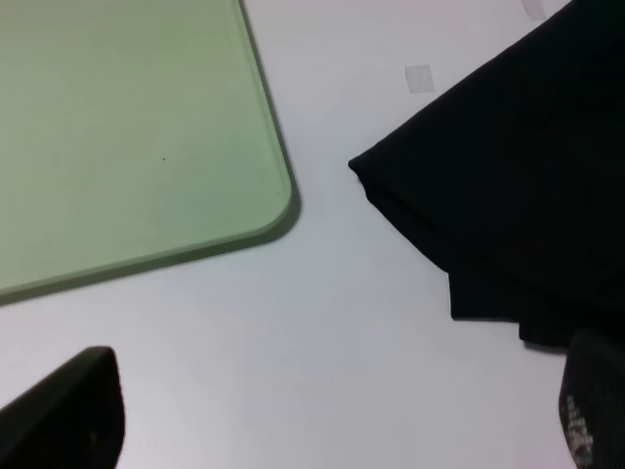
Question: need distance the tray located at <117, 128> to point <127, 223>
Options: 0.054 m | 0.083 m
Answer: 0.083 m

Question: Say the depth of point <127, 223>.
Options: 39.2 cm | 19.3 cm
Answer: 39.2 cm

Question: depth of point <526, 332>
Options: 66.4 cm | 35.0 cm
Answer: 35.0 cm

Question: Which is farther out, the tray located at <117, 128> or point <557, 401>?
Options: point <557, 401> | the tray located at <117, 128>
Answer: the tray located at <117, 128>

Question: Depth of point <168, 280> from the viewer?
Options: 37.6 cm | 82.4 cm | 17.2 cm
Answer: 37.6 cm

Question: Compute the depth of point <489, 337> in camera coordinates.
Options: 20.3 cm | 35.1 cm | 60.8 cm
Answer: 35.1 cm

